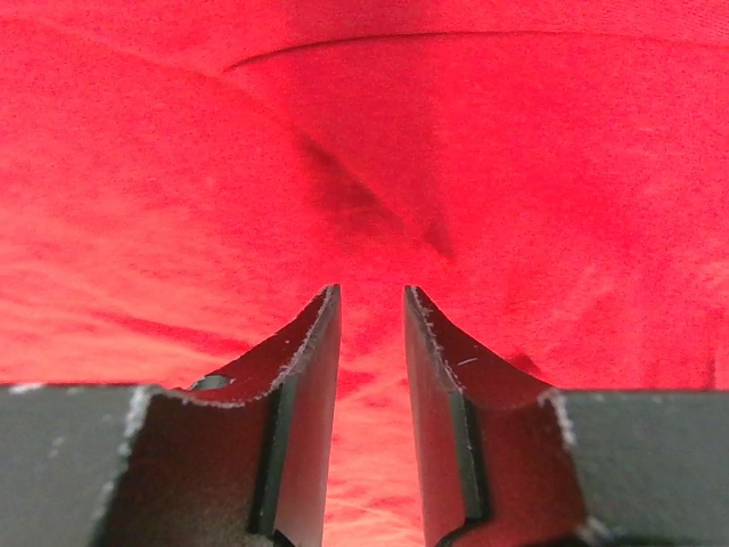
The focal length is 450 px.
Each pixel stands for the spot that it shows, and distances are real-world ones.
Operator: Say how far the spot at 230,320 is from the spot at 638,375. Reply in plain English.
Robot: That's roughly 0.190 m.
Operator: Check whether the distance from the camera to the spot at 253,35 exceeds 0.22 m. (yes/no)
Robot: No
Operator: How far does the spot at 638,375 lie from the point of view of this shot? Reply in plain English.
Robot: Around 0.203 m.
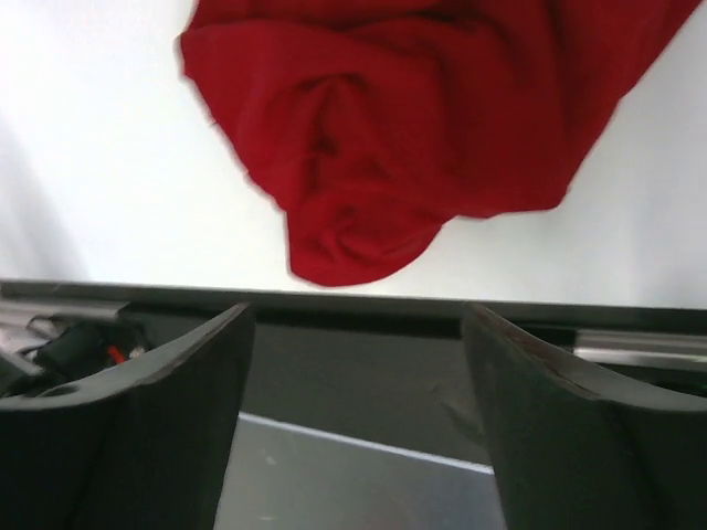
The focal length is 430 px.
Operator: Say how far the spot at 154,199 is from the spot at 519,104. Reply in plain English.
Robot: That's roughly 0.331 m.
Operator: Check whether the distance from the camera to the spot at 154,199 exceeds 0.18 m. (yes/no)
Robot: Yes
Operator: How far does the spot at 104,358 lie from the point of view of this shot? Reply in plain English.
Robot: Around 0.508 m.
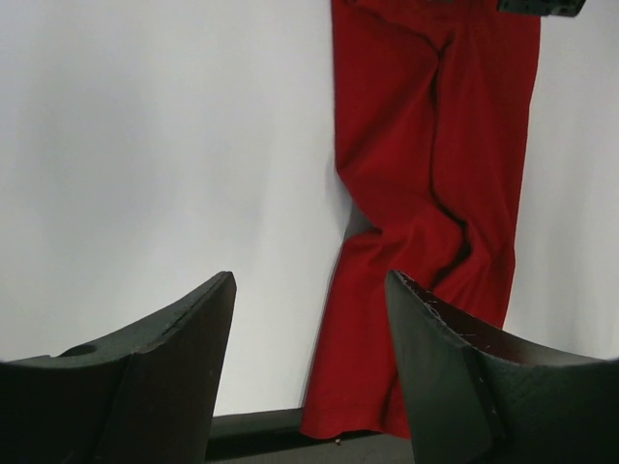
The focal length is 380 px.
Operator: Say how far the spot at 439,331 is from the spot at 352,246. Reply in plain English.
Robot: That's roughly 0.232 m.
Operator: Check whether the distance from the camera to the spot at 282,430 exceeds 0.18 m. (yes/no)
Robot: Yes
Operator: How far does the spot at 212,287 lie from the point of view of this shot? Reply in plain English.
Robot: Around 0.122 m.
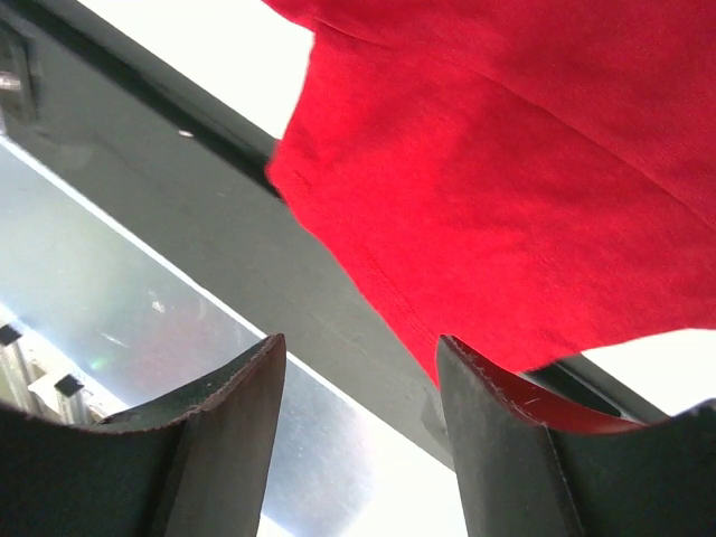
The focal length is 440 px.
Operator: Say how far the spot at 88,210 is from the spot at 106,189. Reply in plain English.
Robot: That's roughly 0.047 m.
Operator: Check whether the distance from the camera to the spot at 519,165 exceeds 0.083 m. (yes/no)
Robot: Yes
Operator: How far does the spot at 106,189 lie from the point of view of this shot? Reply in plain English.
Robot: Around 0.328 m.
